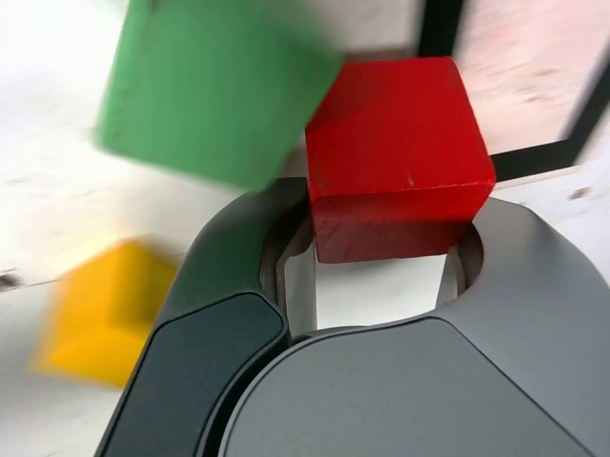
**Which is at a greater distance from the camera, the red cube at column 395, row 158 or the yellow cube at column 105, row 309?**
The yellow cube

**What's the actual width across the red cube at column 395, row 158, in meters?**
0.039 m

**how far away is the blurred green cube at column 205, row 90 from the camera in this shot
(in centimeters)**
7.6 cm

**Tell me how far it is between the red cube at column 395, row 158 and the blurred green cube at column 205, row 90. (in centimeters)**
4.3 cm

